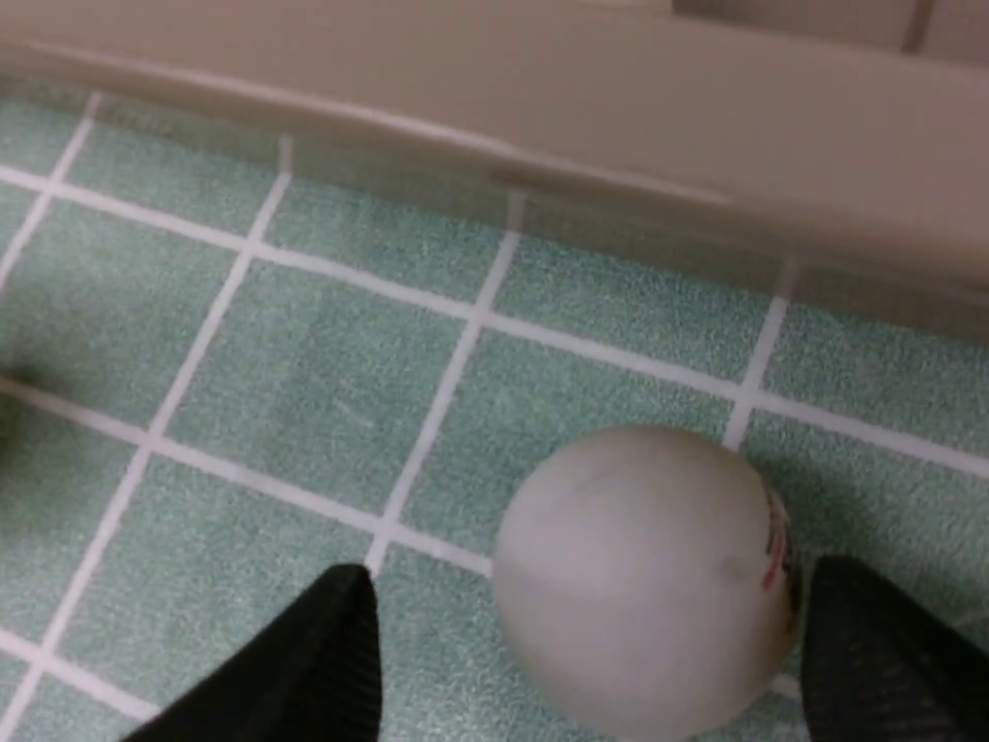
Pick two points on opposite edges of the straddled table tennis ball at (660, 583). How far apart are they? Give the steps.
True size ≈ 3.6 cm
Endpoints: (493, 583), (795, 583)
Apparent size = 795 − 493 = 302 px
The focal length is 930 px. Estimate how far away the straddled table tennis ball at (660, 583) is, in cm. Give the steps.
Distance from the camera = focal length × true size / apparent size = 930 × 3.6 / 302 = 11.1 cm
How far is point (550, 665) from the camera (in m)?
0.107
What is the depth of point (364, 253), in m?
0.164
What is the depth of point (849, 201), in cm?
5.5
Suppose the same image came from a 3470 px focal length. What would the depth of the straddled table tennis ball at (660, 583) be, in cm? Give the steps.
Distance from the camera = focal length × true size / apparent size = 3470 × 3.6 / 302 = 41.4 cm
